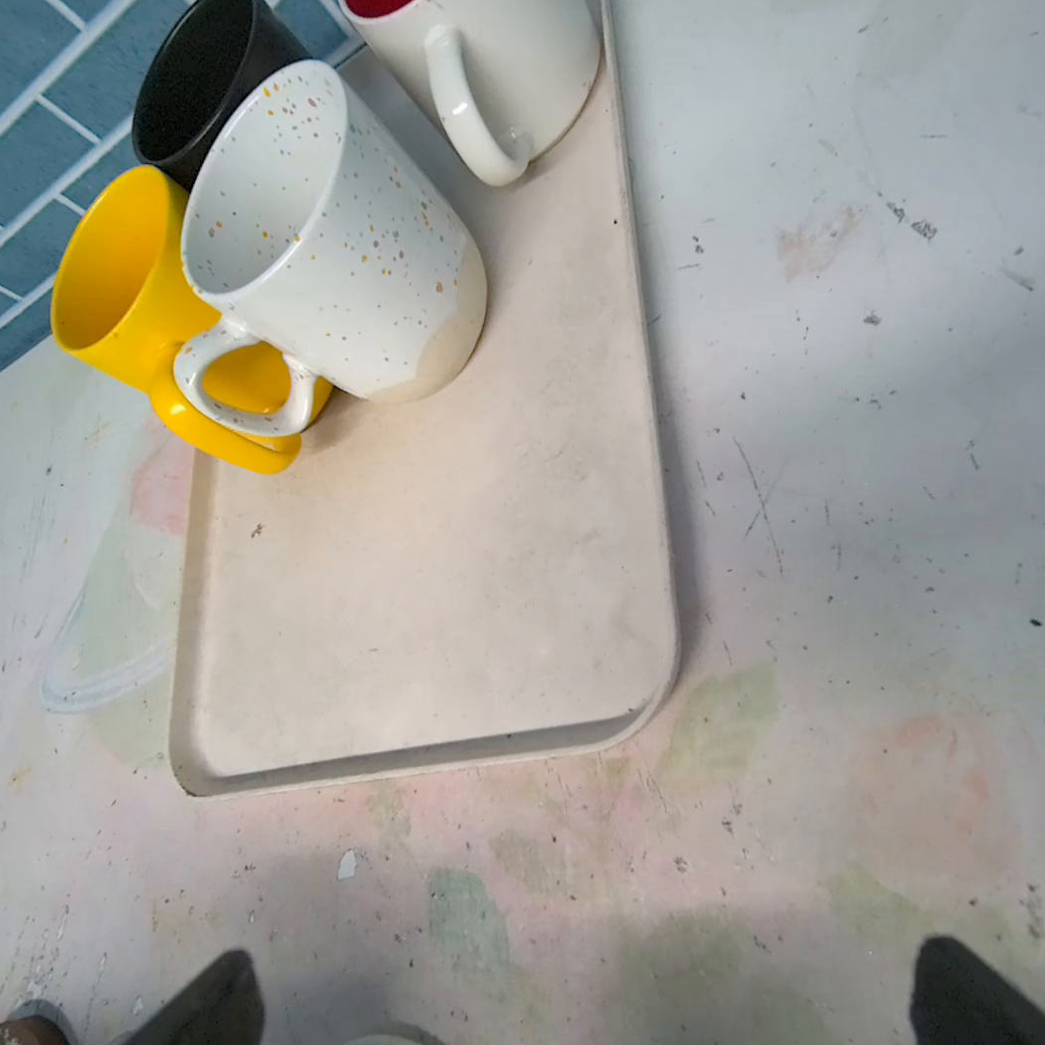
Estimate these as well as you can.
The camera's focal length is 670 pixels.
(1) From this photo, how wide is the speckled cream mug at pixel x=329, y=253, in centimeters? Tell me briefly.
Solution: 12 centimeters or so.
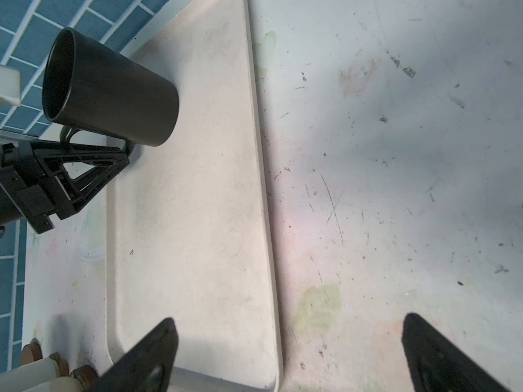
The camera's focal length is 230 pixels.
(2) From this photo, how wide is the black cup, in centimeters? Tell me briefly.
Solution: 8 centimeters or so.
